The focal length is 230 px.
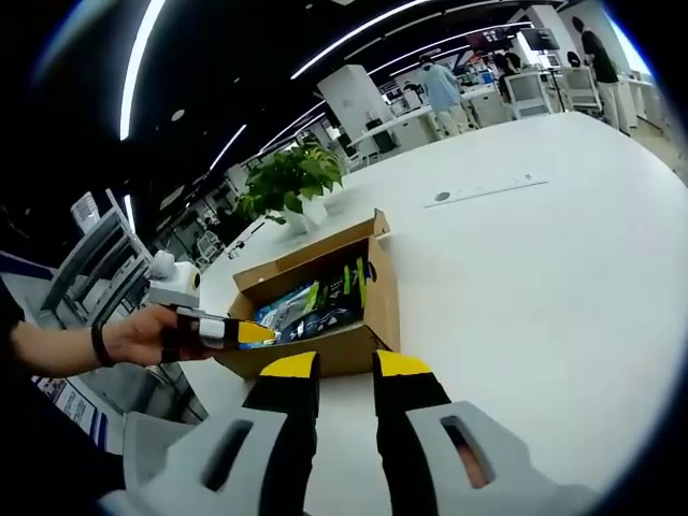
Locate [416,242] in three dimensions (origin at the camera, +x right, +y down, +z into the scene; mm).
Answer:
(129, -21, 397)

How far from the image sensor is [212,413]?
29.6 cm

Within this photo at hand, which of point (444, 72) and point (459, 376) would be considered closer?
point (459, 376)

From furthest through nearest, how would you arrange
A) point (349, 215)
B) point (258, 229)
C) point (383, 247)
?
point (258, 229), point (349, 215), point (383, 247)

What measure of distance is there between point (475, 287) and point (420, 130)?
309.0 cm

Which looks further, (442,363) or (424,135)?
(424,135)

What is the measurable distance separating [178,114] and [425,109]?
3.770 m

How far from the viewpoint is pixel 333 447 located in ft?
0.586

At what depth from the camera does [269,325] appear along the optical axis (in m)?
0.359

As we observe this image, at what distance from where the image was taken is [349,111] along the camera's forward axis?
4798 mm

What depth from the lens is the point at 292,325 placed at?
0.274 metres

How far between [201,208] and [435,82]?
19.771ft

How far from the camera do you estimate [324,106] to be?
5085 millimetres

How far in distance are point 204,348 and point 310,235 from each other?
0.521 metres

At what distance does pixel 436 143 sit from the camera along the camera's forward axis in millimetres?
845

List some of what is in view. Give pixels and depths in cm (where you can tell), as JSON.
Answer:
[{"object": "box", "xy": [323, 349]}, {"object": "small socket strip", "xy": [484, 191], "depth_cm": 39.5}, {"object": "plant", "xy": [290, 184], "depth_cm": 64.9}, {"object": "white table", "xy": [516, 280], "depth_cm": 21.9}, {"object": "pouch", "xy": [342, 295], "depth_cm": 26.8}]

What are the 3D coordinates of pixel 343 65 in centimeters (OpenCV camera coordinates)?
(-4.2, -460.1, 410.2)

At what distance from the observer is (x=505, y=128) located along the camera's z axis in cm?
60.1
